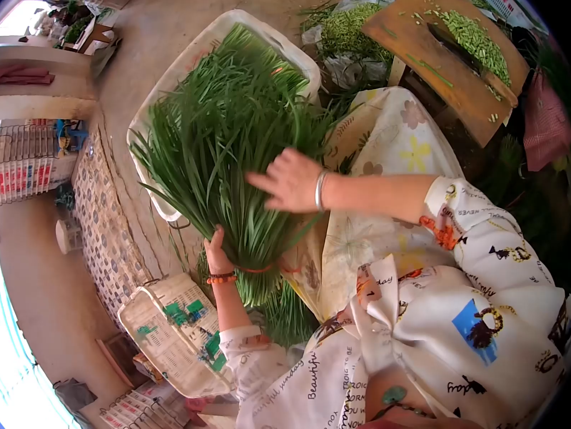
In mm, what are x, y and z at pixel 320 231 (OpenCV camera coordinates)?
(67, 33, 417)

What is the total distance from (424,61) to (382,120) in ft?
0.624

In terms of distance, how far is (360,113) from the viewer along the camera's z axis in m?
0.386

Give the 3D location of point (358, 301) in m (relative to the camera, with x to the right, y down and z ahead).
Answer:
(0.084, 0.097, 0.225)

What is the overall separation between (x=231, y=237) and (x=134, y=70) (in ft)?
5.596

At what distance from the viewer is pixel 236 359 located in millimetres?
319

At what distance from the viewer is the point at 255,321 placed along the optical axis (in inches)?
40.03

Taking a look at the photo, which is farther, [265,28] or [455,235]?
[265,28]

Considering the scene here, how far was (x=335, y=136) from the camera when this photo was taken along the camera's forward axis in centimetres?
41.0

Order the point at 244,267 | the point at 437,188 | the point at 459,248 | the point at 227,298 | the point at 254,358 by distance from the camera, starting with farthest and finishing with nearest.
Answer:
1. the point at 244,267
2. the point at 227,298
3. the point at 254,358
4. the point at 437,188
5. the point at 459,248

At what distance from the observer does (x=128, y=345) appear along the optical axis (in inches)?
66.28

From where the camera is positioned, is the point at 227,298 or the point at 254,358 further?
the point at 227,298

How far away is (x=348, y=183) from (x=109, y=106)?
6.730 ft

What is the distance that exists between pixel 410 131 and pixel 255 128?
277 mm

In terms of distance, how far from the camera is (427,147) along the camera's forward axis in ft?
1.002

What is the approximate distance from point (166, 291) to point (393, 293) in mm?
1036

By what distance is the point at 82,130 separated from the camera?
140.9 centimetres

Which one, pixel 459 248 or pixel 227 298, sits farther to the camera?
pixel 227 298

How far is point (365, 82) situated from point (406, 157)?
0.532 metres

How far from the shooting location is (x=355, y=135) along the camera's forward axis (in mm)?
414

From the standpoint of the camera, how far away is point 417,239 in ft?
0.967

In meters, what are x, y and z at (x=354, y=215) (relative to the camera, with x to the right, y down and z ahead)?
(0.128, 0.001, 0.395)

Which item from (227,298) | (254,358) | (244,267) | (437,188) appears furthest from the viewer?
(244,267)
